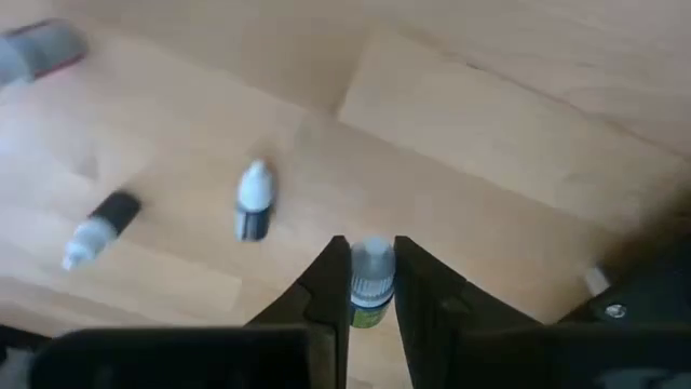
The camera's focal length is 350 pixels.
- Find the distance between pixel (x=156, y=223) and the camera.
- 8.7 in.
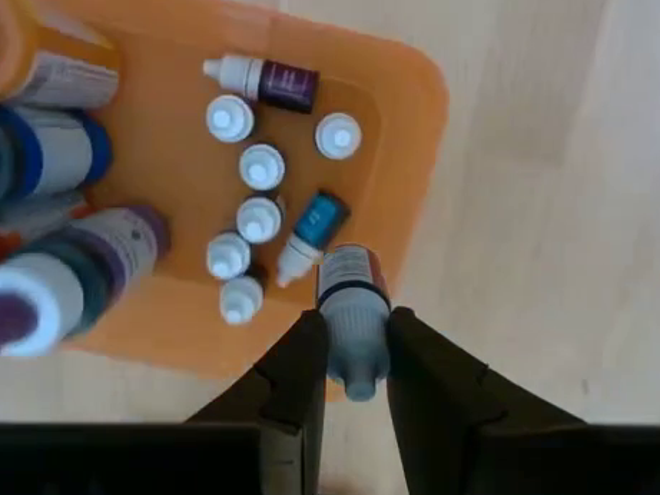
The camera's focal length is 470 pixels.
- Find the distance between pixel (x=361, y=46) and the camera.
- 8.2 in.
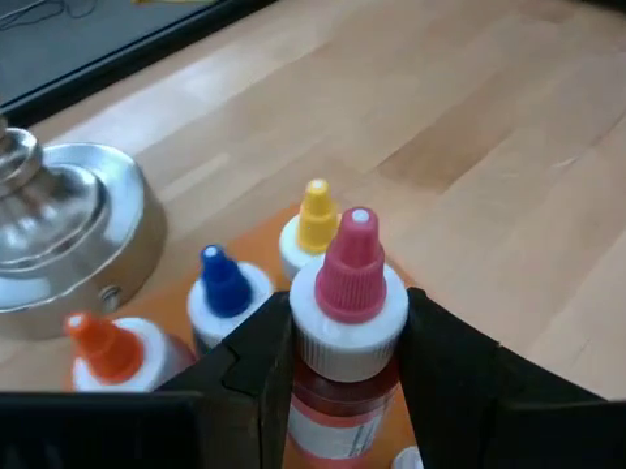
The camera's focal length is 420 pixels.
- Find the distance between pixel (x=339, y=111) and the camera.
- 13.6 in.
